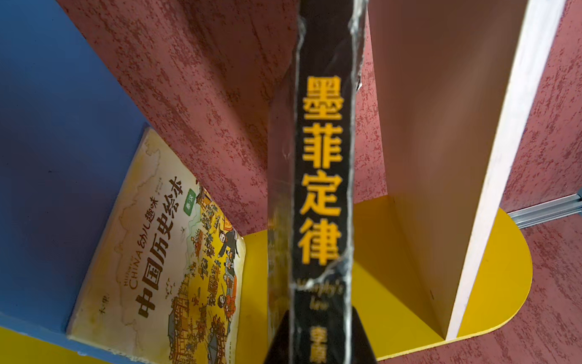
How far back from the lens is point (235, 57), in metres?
0.377 m
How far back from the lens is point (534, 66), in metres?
0.087 m
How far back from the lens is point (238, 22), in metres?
0.346 m
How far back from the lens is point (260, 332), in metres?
0.389 m
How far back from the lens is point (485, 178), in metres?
0.126 m
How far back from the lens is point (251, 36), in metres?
0.358 m
